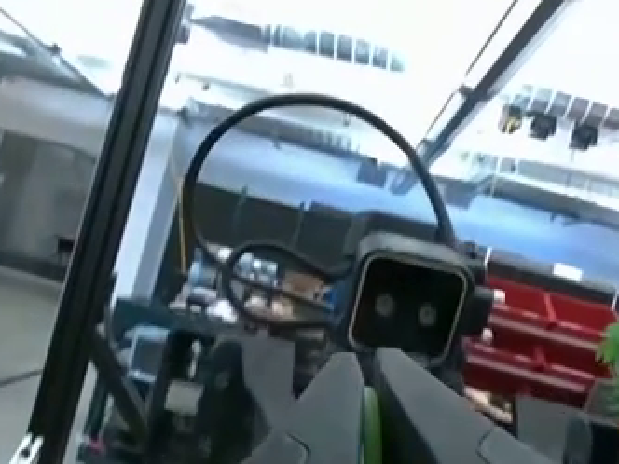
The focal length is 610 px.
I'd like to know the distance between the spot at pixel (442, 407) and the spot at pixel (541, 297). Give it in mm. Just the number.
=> 4190
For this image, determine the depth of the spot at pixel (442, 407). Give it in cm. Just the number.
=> 8.0
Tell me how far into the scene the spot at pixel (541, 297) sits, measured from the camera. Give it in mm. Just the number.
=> 3969
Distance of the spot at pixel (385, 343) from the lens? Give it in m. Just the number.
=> 0.235
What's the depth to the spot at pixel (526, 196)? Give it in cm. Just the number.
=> 431.5
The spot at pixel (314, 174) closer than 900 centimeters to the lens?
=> yes
